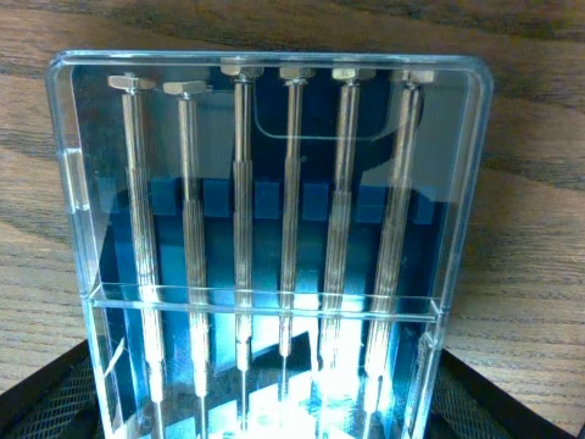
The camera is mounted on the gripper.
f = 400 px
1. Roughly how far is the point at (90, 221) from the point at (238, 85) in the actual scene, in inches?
~1.4 in
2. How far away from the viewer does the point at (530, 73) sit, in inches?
~3.0 in
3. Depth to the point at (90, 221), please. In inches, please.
~2.7 in
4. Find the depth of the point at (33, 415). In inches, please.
~2.3 in
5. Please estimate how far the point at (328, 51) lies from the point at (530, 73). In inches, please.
~1.5 in
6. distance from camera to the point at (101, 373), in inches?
~3.2 in
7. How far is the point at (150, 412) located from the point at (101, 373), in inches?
~0.5 in
